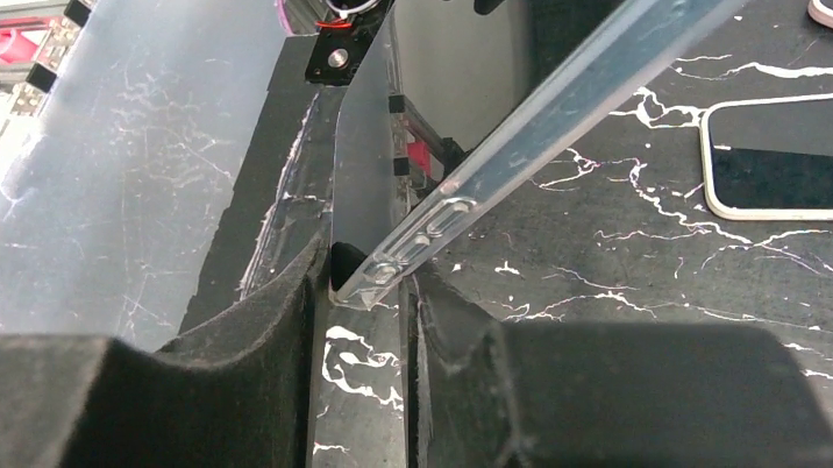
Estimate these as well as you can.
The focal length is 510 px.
(1) Which side of the fingers is the phone seen at (791, 148) on, and how far over, in meters? Just the number. Positive means right.
Solution: +0.244
(2) how far is the phone seen at (791, 148) in front of gripper along the direction its pointing
Give it in meters. Just the number.
Solution: 0.122
